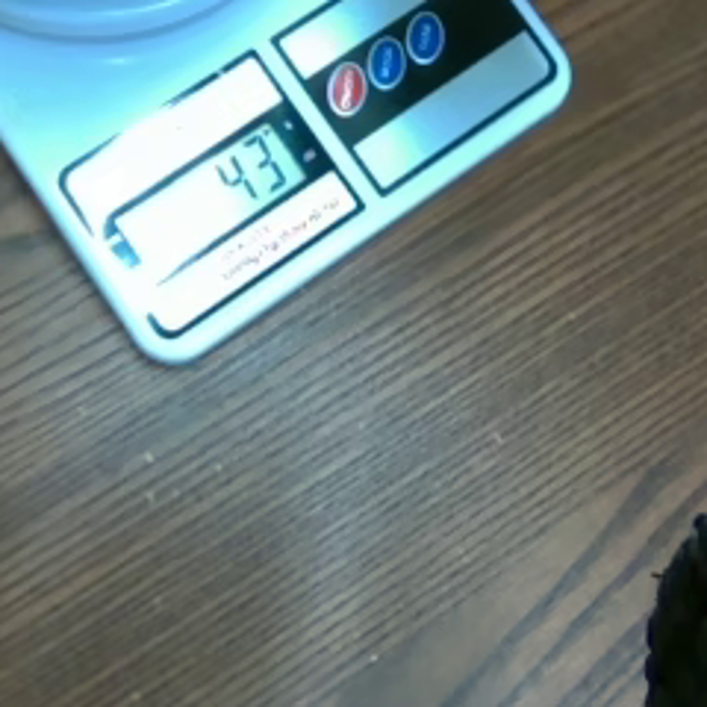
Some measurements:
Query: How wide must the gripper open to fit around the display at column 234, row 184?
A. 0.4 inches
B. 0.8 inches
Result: B
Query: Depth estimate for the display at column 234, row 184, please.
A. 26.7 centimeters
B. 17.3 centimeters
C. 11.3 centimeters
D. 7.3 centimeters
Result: A
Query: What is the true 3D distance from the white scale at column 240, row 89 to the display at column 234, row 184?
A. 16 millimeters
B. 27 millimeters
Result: B
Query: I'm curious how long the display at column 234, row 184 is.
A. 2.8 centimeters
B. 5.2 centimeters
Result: B
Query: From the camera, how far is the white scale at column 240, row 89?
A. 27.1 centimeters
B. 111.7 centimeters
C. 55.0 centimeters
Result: A
